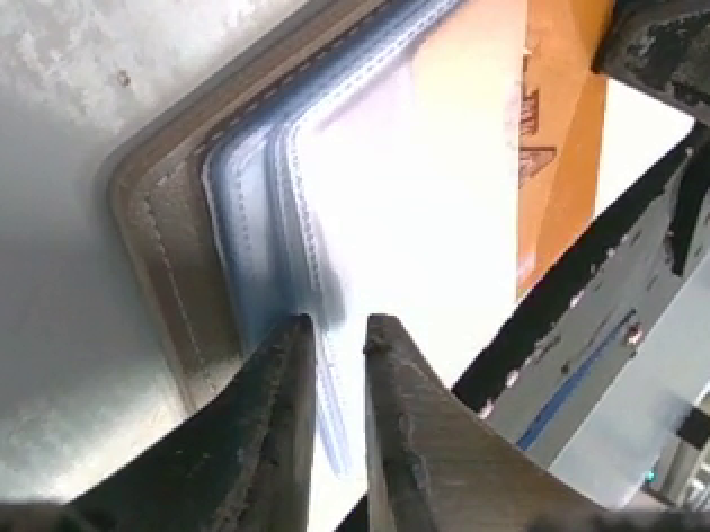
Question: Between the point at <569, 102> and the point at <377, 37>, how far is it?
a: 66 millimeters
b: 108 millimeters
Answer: a

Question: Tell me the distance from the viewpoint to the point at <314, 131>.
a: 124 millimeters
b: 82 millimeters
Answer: a

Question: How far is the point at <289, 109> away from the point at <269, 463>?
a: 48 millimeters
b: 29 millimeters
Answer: a

